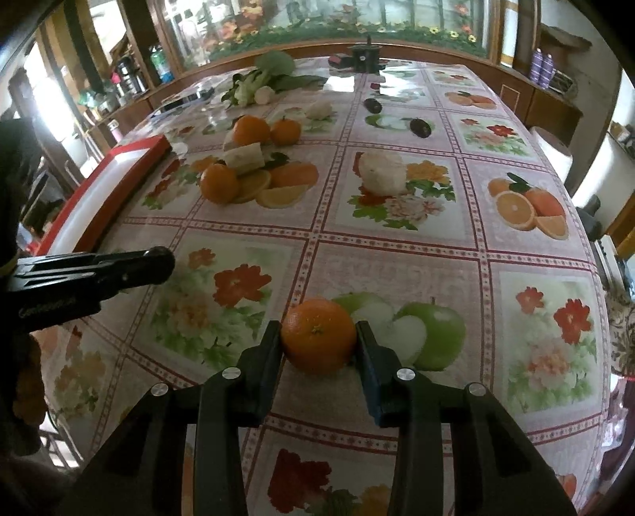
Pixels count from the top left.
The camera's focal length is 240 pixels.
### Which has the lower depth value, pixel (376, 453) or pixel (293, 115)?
pixel (376, 453)

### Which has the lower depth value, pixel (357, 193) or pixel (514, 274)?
pixel (514, 274)

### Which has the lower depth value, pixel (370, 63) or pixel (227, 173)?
pixel (227, 173)

